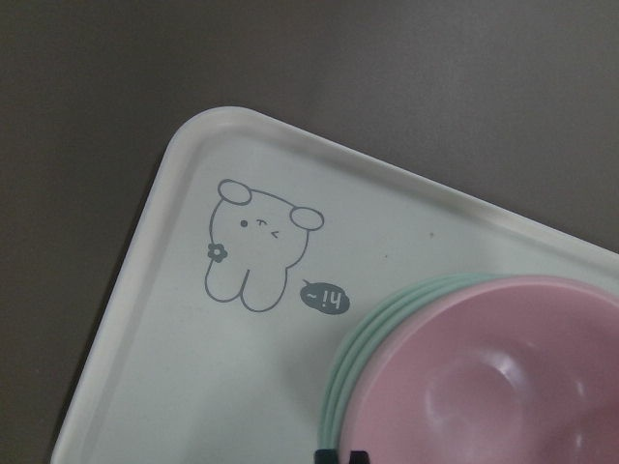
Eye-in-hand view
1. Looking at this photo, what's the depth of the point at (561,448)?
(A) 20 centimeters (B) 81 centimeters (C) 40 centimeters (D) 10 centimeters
(A)
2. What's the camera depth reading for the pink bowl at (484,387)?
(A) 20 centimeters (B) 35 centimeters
(A)
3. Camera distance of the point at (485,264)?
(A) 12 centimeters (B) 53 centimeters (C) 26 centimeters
(C)
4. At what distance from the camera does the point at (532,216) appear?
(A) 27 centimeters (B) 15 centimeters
(A)
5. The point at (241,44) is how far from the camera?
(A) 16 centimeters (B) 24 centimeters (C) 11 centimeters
(B)
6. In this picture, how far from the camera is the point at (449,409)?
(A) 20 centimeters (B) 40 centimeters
(A)
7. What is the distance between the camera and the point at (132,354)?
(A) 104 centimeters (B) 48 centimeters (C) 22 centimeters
(C)
